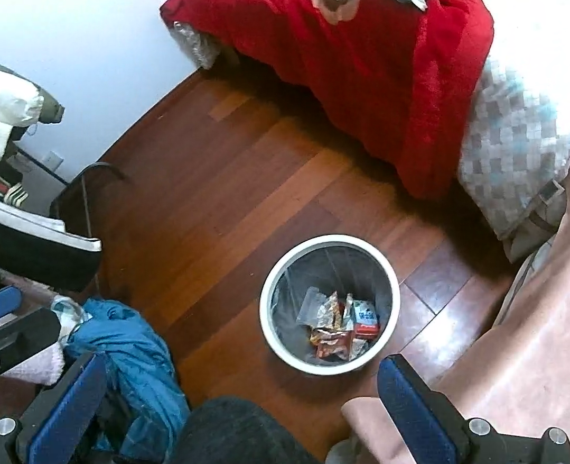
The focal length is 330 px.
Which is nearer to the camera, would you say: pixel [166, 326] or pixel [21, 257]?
Pixel [21, 257].
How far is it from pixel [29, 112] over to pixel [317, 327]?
94.1 centimetres.
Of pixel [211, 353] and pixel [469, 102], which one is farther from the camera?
Pixel [211, 353].
